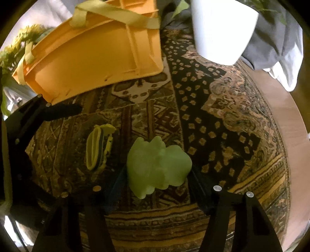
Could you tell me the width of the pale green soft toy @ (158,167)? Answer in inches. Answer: 2.2 in
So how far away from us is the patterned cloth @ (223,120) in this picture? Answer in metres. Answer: 0.144 m
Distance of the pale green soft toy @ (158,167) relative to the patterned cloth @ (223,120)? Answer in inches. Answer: 4.5 in
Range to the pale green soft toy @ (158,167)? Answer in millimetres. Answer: 88 mm
